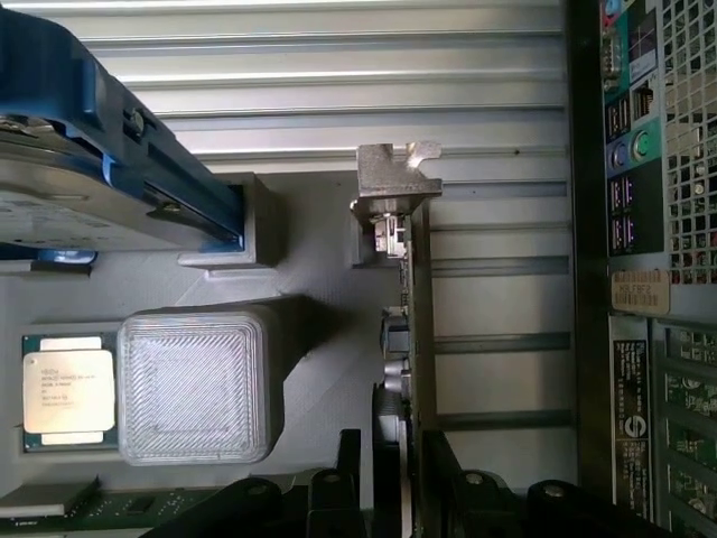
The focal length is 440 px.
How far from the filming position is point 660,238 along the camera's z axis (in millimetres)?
172

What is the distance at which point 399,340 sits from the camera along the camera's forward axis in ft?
0.469

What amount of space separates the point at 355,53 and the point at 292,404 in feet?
0.594

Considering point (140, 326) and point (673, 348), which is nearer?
point (140, 326)

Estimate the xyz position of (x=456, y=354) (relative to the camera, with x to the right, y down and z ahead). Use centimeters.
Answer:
(5.0, 4.1, 22.2)

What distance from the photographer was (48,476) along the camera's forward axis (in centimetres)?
20.7

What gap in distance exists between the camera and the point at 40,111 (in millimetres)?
67

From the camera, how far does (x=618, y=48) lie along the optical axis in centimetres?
19.2

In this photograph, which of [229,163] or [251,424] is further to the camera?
[229,163]

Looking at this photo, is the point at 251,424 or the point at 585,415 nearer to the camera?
the point at 251,424

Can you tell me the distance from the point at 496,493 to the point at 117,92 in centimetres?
11.6

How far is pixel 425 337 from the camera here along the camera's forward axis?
214mm

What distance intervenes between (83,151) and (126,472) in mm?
184

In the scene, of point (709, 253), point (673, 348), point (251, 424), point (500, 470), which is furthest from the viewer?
point (500, 470)

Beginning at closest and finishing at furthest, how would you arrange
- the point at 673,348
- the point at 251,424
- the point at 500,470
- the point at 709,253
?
the point at 251,424 → the point at 709,253 → the point at 673,348 → the point at 500,470

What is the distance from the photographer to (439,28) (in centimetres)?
22.7

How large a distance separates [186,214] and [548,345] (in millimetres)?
181

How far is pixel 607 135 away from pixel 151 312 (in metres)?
0.210

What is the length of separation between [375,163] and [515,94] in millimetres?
166

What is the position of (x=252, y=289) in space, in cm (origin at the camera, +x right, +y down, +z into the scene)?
(-5.2, 0.8, 21.8)

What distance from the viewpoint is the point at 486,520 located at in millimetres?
86

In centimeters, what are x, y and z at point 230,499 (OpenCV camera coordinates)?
(-2.8, 4.9, 9.5)

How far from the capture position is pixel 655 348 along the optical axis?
0.657 feet
